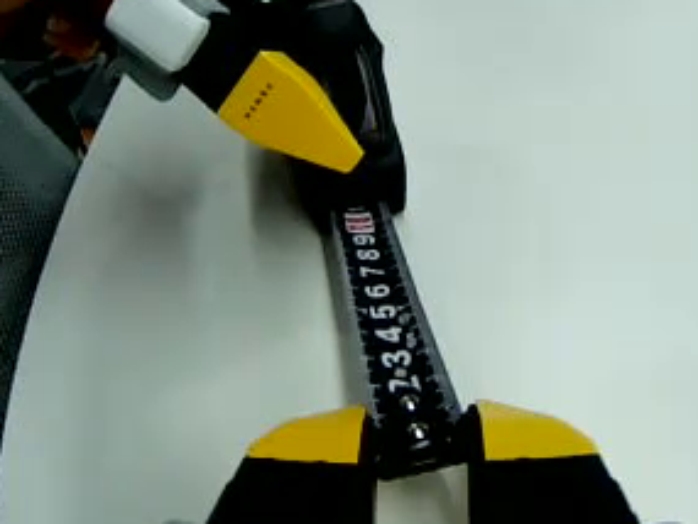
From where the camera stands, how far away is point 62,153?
0.310m

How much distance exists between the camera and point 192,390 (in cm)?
17.5

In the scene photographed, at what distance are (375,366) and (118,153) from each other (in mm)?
252

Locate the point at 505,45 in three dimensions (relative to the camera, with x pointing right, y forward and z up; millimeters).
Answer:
(102, 309, 142)

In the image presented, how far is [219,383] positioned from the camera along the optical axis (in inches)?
6.90

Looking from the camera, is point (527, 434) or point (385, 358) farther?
point (385, 358)

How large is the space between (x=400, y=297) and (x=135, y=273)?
0.129m

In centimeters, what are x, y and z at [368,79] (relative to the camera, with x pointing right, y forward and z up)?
(0.7, 18.9, 6.9)

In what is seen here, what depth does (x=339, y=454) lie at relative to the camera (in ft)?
0.301

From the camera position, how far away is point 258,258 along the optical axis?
0.216 meters

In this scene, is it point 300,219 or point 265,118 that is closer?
point 265,118

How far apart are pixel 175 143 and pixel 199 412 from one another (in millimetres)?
190

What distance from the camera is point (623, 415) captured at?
0.437 ft

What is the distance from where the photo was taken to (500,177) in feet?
0.717

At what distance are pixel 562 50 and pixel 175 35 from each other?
25.0 centimetres

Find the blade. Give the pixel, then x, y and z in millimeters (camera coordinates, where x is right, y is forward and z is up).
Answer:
(388,336), at (11, 150, -22)

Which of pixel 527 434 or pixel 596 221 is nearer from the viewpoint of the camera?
pixel 527 434

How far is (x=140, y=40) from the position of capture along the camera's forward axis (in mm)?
149

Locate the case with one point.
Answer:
(346, 111)
